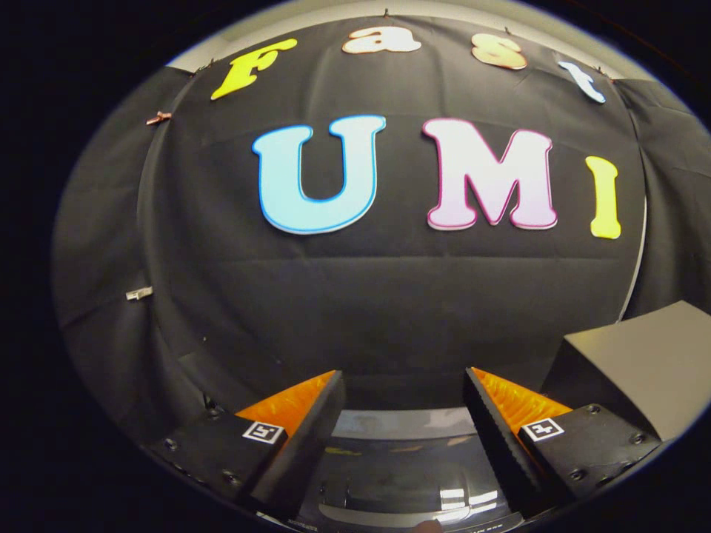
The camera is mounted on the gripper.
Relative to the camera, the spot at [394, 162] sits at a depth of 49 cm.
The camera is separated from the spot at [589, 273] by 48 cm.
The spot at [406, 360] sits 63 cm from the camera.
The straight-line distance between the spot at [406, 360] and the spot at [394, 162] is 59 cm.
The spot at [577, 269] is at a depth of 48 cm.
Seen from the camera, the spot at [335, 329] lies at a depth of 62 cm.
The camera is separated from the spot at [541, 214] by 47 cm.
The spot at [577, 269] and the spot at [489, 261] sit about 31 cm from each other.
